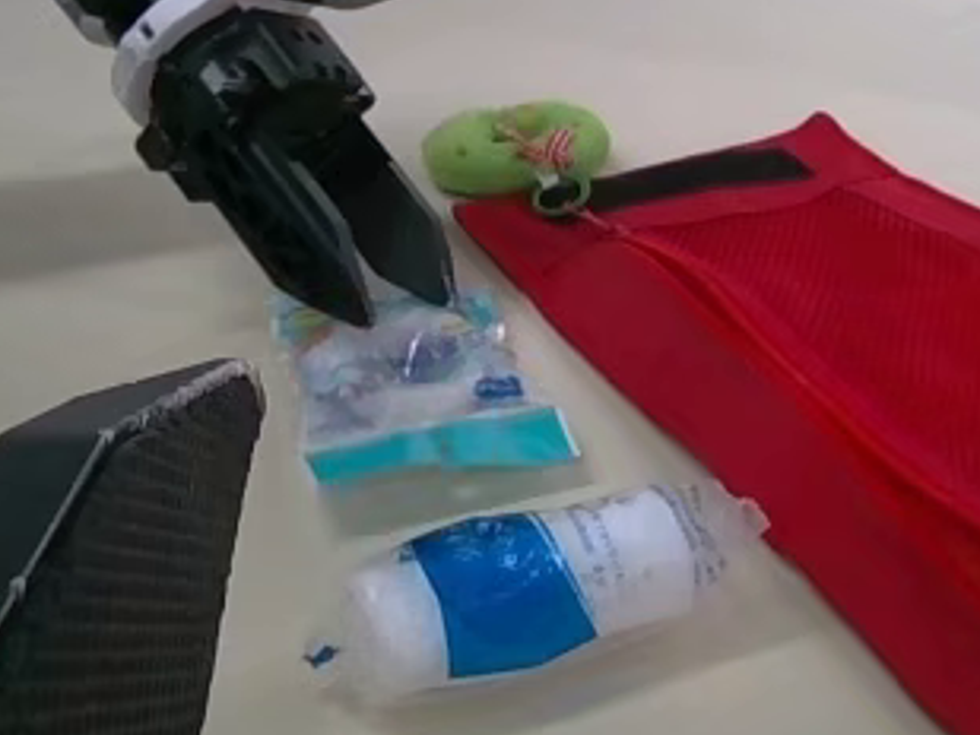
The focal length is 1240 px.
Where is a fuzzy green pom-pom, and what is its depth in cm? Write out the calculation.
Location: (515, 144)
Endpoints: (423, 162), (611, 137)
Size in pixels = sqrt((611 - 423)**2 + (162 - 137)**2) = 190 px
Physical size ~ 7.5 cm
Depth = focal length * physical size / size in pixels = 1240 * 7.5 / 190 = 48.9 cm
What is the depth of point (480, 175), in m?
0.461
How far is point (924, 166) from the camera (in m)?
0.508
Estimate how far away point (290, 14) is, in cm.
37.0
